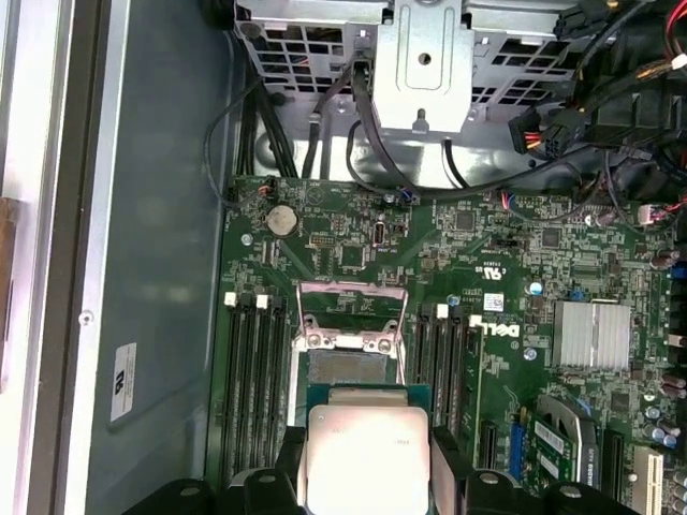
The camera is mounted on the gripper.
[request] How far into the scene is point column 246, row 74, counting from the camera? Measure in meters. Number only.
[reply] 0.29
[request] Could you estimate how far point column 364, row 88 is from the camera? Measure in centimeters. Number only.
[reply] 22
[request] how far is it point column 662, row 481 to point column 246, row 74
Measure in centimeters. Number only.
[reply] 39
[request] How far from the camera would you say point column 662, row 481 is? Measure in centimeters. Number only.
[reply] 28
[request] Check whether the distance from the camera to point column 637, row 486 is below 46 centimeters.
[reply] Yes.
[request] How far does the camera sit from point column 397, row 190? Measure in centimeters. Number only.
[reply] 27
